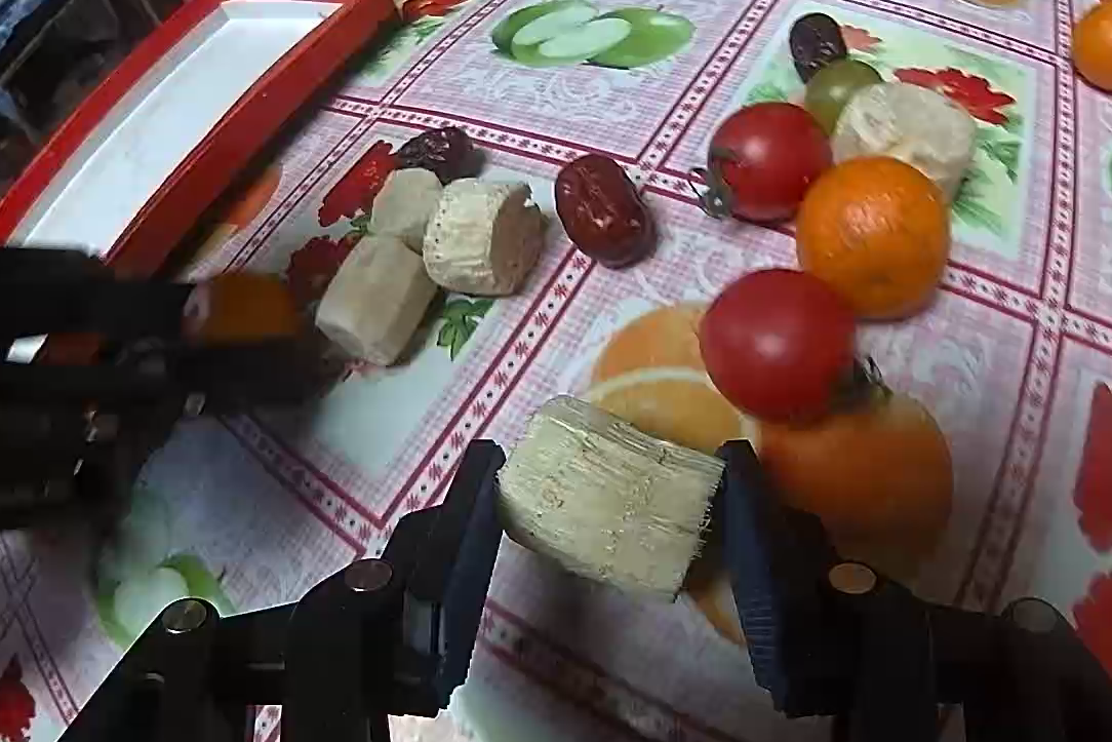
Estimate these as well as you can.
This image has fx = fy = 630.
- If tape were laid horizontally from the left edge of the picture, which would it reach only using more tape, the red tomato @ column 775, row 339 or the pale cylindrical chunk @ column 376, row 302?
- The red tomato.
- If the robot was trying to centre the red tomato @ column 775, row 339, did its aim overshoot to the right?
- No.
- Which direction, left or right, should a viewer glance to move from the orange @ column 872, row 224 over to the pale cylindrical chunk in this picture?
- Left.
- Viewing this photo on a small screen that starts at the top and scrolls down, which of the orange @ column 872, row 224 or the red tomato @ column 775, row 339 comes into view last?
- The red tomato.
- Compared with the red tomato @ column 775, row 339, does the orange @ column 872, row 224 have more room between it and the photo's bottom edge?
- Yes.
